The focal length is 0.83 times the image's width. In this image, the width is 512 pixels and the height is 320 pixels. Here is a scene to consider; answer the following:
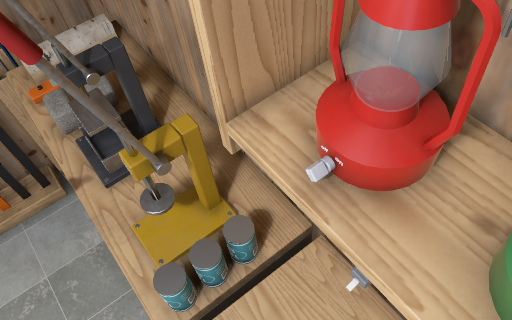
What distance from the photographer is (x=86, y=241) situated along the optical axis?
202.9cm

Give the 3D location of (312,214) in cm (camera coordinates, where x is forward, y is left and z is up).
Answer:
(38.9, -5.2, -5.0)

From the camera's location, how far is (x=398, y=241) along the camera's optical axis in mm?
362

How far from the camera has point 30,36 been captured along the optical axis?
1776 mm

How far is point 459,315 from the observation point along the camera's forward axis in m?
0.323

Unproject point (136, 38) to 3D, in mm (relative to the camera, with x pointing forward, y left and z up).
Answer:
(1461, 410, 416)

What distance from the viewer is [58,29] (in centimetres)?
182.9

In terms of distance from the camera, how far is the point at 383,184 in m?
0.381

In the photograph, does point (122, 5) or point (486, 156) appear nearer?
point (486, 156)

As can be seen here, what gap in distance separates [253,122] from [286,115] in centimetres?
3.6

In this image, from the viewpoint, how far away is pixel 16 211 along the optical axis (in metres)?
2.145

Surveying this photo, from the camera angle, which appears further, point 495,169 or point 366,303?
point 366,303

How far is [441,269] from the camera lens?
345 mm

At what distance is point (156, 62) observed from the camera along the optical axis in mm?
1406

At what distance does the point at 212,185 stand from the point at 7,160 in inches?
62.07

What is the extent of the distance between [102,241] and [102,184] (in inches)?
39.25

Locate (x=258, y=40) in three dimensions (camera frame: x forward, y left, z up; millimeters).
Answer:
(406, -2, 114)

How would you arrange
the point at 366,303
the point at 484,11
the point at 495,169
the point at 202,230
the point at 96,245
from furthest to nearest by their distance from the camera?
the point at 96,245 → the point at 202,230 → the point at 366,303 → the point at 495,169 → the point at 484,11

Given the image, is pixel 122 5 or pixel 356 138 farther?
pixel 122 5

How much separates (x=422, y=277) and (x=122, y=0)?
4.205ft

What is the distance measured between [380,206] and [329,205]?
0.148 ft

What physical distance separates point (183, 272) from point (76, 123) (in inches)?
24.63

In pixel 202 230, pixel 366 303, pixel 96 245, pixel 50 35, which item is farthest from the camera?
pixel 96 245
